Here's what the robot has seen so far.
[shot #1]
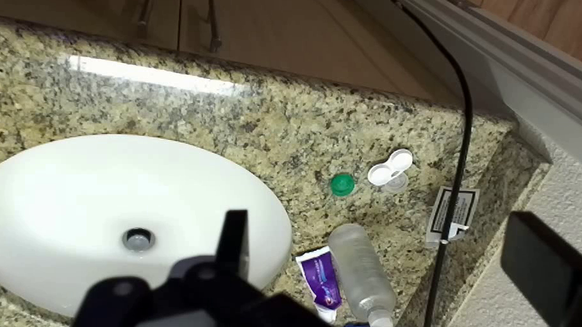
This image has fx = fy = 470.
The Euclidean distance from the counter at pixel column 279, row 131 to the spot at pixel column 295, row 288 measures 280 millimetres.
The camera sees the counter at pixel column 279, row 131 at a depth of 550 millimetres.
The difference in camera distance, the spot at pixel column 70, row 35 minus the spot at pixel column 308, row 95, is -73 millimetres.
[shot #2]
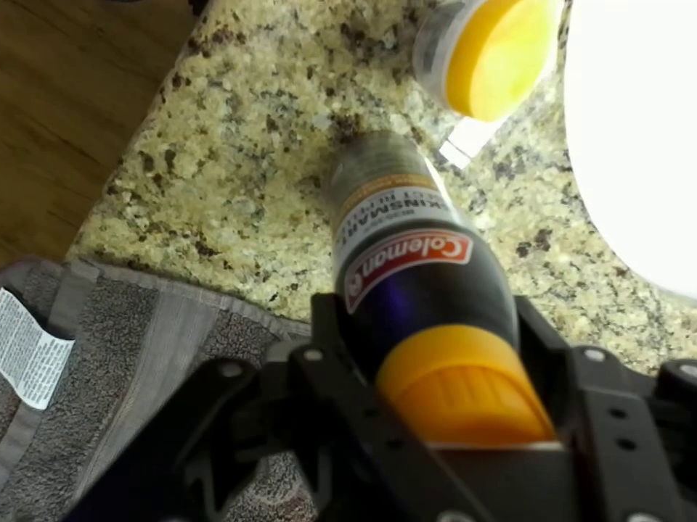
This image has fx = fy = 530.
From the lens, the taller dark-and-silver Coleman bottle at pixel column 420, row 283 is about 137 millimetres away.
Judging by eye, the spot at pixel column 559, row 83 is 261 millimetres from the camera.
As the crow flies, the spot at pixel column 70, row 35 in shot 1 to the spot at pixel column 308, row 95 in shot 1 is 249 millimetres.
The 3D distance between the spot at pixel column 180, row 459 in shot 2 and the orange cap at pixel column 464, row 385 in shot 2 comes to 57 millimetres.
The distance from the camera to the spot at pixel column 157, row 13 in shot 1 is 582 millimetres.
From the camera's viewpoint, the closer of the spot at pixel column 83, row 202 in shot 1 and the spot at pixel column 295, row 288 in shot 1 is the spot at pixel column 83, row 202 in shot 1.
